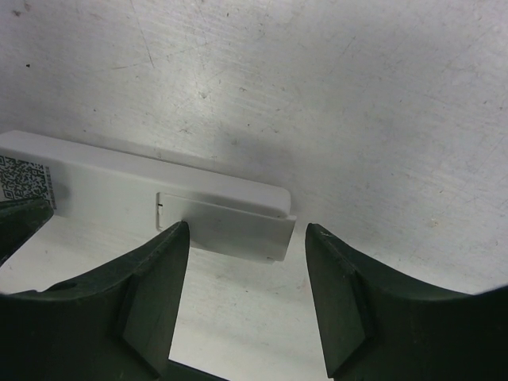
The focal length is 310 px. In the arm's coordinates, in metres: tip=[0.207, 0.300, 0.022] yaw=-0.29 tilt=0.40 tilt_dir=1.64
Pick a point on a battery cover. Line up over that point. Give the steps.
Battery cover: at (238, 230)
Going straight down, the gripper lands at: (246, 228)
Gap right in the picture ~ -0.004 m
Gap up in the picture ~ 0.002 m
Picture right, in the arm's axes = (cos(yaw), sin(yaw)) = (cos(-0.29), sin(-0.29)) = (0.958, -0.286)
Picture up, in the arm's axes = (-sin(yaw), cos(yaw)) = (0.286, 0.958)
Move = gap right * picture right + gap up * picture up = -0.004 * (0.958, -0.286) + 0.002 * (0.286, 0.958) = (-0.003, 0.003) m
New position = tip + move = (0.207, 0.300) + (-0.003, 0.003) = (0.204, 0.303) m
Distance to move = sqrt((-0.003)**2 + 0.003**2) = 0.004 m
Already lined up (within 0.02 m)? 0.004 < 0.02, so yes
